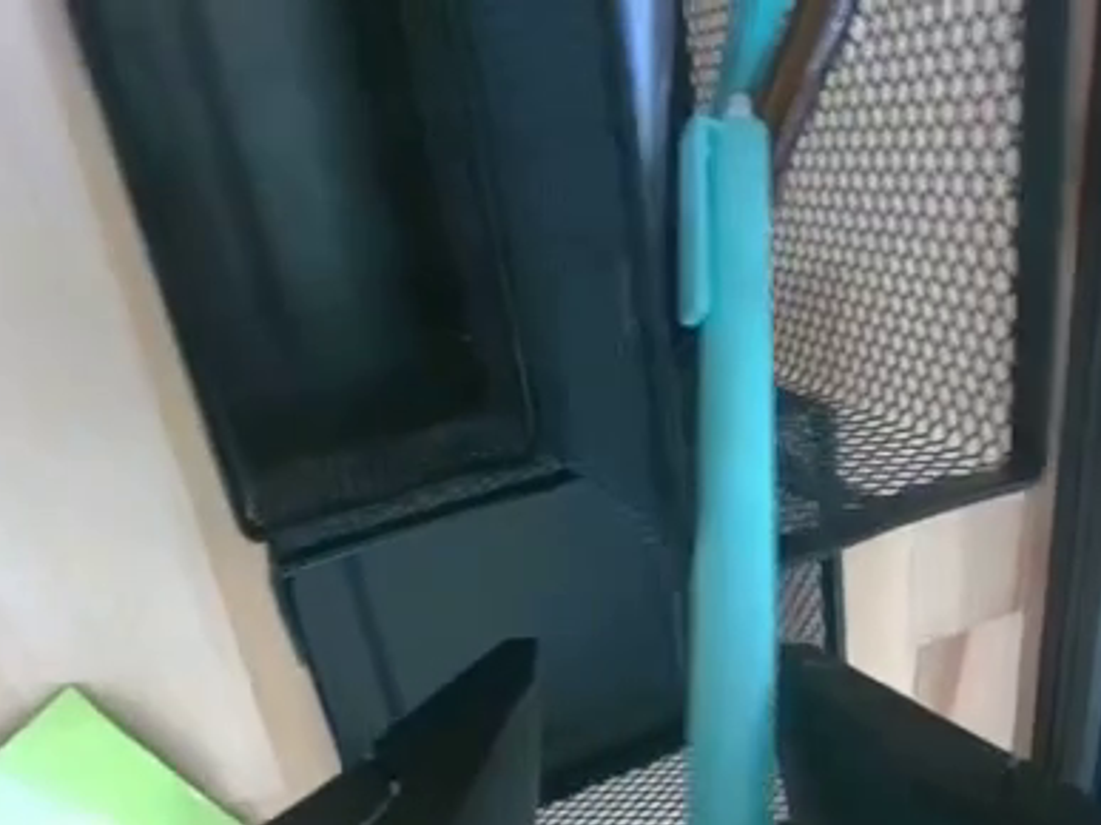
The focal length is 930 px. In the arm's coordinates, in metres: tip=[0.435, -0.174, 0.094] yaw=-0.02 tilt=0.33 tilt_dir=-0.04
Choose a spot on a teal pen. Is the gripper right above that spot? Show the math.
Teal pen: at (732, 510)
Where the gripper would land: (662, 673)
Offset right in the image ≈ 0.006 m
Offset up in the image ≈ 0.022 m
Image right, in the arm's axes = (cos(yaw), sin(yaw)) = (cos(-0.02), sin(-0.02)) = (1.000, -0.020)
Image up, in the arm's axes = (-sin(yaw), cos(yaw)) = (0.020, 1.000)
Move = offset right × image right + offset up × image up = 0.006 × (1.000, -0.020) + 0.022 × (0.020, 1.000) = (0.006, 0.022) m
Target = tip + move = (0.435, -0.174) + (0.006, 0.022) = (0.441, -0.152) m
Distance to move = √(0.006² + 0.022²) = 0.023 m
Lined up (within 0.02 m)? 0.023 ≥ 0.02, so no
